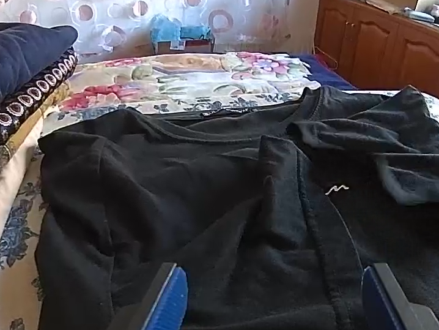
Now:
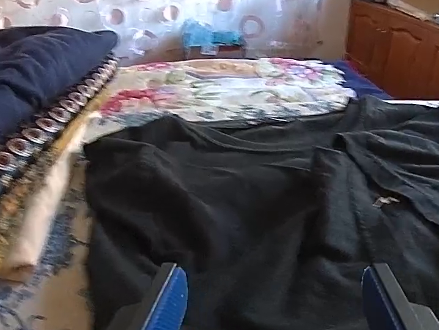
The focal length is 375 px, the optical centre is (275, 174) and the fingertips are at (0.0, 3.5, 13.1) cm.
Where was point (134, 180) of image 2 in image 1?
[85, 172]
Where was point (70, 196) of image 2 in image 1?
[26, 189]
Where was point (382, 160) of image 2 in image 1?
[336, 148]
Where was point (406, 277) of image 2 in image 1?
[354, 264]
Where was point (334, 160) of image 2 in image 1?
[283, 148]
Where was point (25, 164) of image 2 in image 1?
out of view
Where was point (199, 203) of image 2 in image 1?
[146, 193]
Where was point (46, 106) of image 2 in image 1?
[2, 101]
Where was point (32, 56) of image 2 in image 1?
out of view
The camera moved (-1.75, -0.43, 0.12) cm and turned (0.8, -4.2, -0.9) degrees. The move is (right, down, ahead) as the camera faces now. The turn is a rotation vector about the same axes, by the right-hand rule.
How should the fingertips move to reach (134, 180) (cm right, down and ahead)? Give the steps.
Match in image 1: (85, 172)
Lens distortion: too large to triangulate
Depth ≈ 24.7 cm
Right of the camera ≈ -9.8 cm
Down from the camera ≈ 0.4 cm
From the fingertips = (right, down, depth) − fingertips = (-9.8, 0.4, 24.7) − (0.0, 3.5, 13.1) = (-9.8, -3.1, 11.6) cm
Between the fingers? no
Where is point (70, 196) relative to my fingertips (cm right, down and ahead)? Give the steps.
Match in image 1: (26, 189)
Lens distortion: too large to triangulate
Depth ≈ 26.0 cm
Right of the camera ≈ -16.0 cm
Down from the camera ≈ 1.7 cm
From the fingertips = (right, down, depth) − fingertips = (-16.0, 1.7, 26.0) − (0.0, 3.5, 13.1) = (-16.0, -1.8, 12.9) cm
Between the fingers? no
